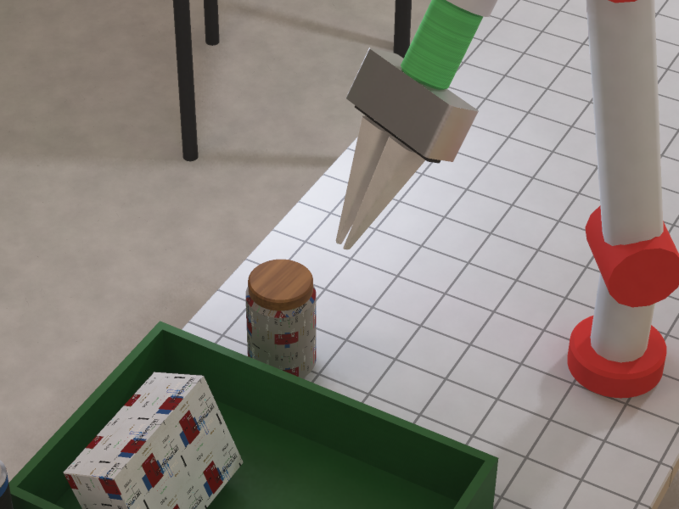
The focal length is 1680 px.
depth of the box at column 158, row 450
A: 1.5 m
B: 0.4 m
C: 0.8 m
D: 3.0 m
A: 1.5 m

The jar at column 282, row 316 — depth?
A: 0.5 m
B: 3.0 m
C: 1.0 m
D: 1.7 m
D: 1.7 m

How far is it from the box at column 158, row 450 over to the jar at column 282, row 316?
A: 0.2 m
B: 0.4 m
A: 0.2 m

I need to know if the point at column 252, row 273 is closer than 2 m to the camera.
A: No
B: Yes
B: Yes

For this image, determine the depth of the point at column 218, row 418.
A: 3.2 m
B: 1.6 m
B: 1.6 m

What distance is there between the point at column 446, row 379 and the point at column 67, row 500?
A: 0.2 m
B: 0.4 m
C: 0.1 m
B: 0.4 m

